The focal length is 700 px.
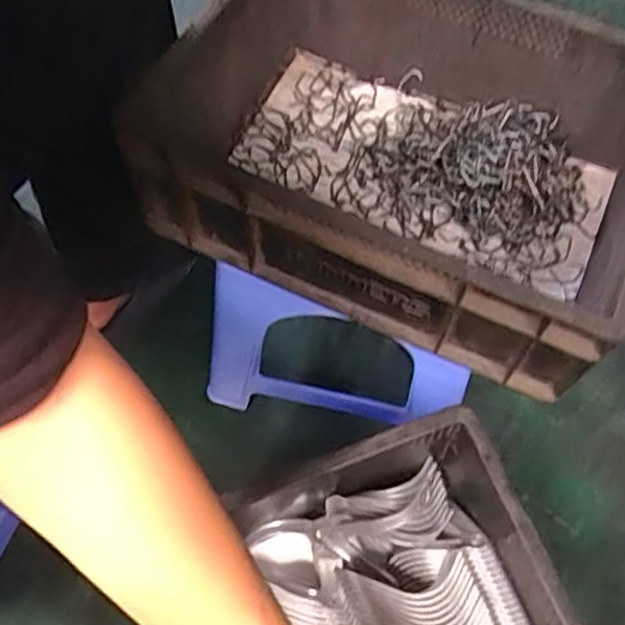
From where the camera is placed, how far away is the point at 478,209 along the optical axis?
1.805 feet

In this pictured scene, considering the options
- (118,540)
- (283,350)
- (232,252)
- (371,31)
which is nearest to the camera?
(118,540)

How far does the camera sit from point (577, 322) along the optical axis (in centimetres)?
38.9

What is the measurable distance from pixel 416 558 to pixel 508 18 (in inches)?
16.25

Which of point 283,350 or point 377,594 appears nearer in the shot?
point 377,594

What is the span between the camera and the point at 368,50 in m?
0.60

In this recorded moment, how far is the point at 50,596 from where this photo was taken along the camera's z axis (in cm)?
63.1

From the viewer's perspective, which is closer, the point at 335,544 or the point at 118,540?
the point at 118,540

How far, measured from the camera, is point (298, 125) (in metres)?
0.60

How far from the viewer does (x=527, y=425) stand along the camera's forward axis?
29.22 inches

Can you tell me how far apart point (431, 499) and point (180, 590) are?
28.3cm

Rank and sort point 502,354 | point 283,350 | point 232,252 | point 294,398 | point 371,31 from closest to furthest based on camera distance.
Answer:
point 502,354, point 232,252, point 371,31, point 294,398, point 283,350

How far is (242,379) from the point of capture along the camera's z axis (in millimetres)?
701

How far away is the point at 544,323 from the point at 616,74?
224 millimetres

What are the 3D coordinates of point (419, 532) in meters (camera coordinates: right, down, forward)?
(0.081, 0.167, 0.527)

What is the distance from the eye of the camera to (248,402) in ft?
2.41

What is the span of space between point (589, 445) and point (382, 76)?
44.0cm

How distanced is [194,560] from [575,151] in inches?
18.13

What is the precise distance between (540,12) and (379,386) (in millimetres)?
425

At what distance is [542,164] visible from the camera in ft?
1.80

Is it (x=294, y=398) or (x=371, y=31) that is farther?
(x=294, y=398)

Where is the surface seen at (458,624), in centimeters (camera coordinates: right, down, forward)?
(10.4, 22.2, 49.3)

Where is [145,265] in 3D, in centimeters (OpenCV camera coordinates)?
(-16.1, -4.5, 68.5)
